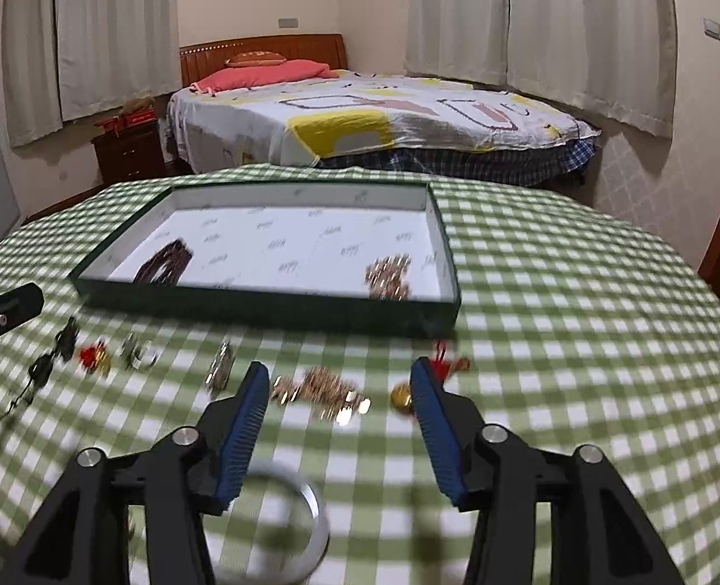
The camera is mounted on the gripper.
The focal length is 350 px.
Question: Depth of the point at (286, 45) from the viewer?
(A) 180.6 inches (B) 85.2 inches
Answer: (B)

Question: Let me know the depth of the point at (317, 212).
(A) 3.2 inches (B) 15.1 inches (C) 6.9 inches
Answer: (B)

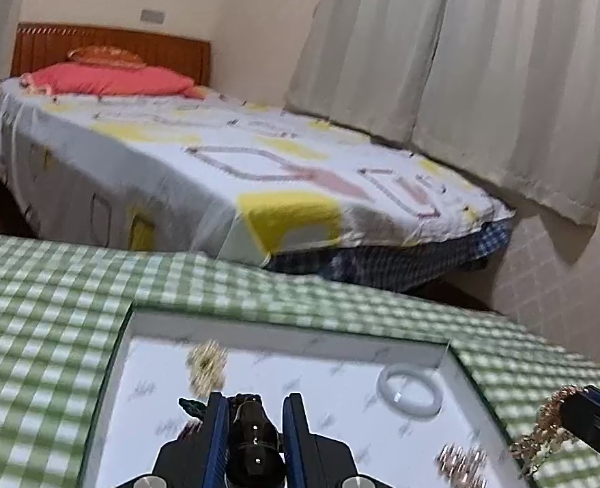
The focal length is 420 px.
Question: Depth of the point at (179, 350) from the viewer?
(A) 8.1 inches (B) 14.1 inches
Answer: (B)

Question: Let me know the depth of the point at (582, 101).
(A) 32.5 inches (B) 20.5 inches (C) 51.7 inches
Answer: (C)

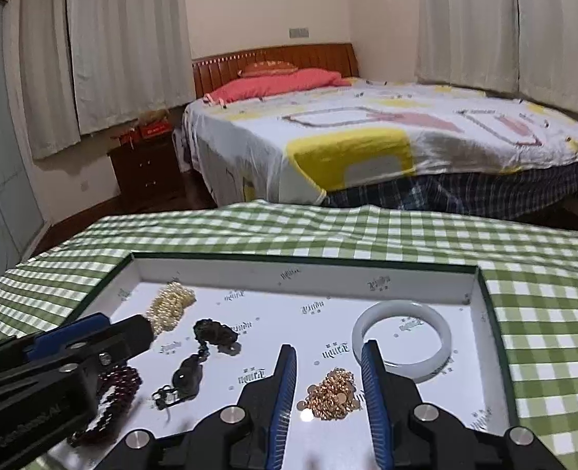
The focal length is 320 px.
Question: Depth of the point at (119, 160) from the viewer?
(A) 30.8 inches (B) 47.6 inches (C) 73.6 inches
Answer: (C)

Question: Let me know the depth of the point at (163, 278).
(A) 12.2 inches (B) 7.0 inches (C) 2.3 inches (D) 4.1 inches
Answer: (A)

